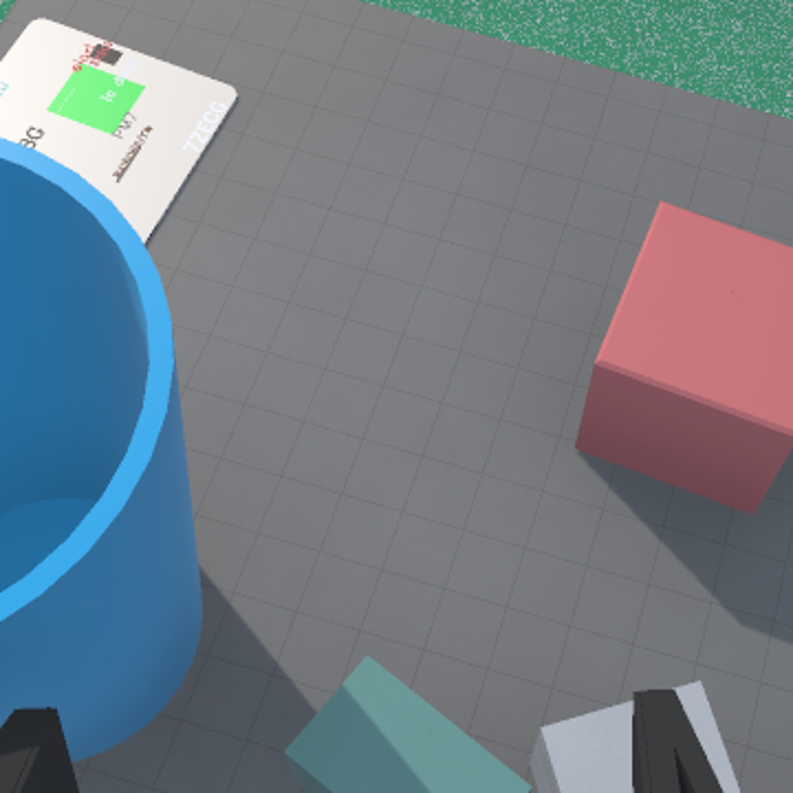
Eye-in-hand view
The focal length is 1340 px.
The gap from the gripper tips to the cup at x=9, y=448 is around 12 centimetres.
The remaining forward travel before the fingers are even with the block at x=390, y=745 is 4 centimetres.
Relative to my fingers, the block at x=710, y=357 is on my right.
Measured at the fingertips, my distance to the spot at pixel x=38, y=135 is 20 centimetres.
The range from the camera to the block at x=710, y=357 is 25 centimetres.
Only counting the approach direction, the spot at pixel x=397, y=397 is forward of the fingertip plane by 12 centimetres.
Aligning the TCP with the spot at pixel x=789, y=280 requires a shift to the right.
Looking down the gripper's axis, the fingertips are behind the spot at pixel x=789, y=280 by 11 centimetres.
